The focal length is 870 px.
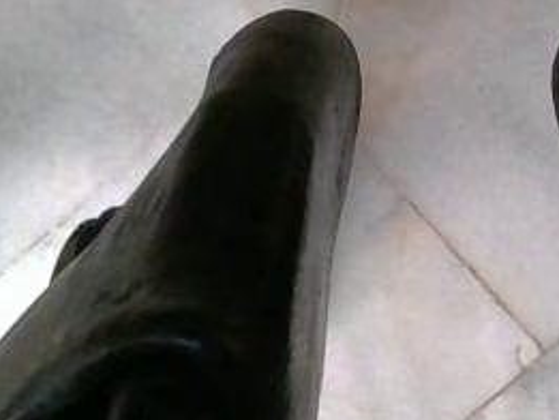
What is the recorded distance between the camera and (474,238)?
2.024 ft

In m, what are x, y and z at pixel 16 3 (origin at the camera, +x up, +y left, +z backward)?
(0.139, 0.173, -0.605)

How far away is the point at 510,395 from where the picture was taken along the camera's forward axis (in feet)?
2.131

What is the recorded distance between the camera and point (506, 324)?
2.069 ft

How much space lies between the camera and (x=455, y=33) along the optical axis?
1.919ft

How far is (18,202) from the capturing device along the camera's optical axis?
633 millimetres

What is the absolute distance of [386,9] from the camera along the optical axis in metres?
0.585

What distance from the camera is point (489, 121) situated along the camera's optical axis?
23.49 inches

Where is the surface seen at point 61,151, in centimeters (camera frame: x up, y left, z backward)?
(4.2, 14.7, -62.3)

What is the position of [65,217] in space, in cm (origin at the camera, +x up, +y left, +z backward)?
(-0.3, 14.5, -63.2)

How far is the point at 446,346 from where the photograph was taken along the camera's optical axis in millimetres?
639

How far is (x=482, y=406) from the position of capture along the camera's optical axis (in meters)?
0.653
